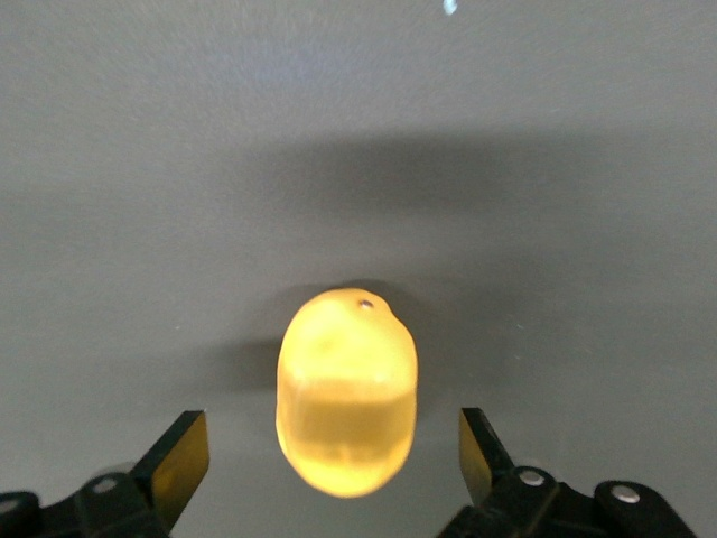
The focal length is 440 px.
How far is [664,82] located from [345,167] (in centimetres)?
12.2

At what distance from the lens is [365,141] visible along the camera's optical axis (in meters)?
0.16

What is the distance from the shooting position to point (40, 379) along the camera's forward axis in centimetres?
20.2

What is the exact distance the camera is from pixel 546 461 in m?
0.23

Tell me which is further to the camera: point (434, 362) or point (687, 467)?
point (687, 467)

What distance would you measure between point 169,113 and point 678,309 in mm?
232

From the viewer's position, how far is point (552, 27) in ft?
0.49

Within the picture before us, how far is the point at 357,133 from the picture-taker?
6.39 inches

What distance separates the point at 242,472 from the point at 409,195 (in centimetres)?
17.0

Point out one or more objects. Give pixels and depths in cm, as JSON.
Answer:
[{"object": "potato", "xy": [347, 370], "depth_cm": 15.6}]

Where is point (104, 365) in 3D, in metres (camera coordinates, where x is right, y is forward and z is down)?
(-0.120, 0.200, 0.043)

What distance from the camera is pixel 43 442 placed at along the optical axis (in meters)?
0.22

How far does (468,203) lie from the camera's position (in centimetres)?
17.5

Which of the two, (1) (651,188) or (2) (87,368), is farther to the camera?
(2) (87,368)

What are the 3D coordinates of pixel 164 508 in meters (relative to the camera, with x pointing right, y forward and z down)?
(-0.054, 0.118, 0.064)

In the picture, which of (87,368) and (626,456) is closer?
(87,368)

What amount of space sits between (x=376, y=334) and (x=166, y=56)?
0.403 ft

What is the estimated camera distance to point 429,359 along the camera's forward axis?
0.20 m
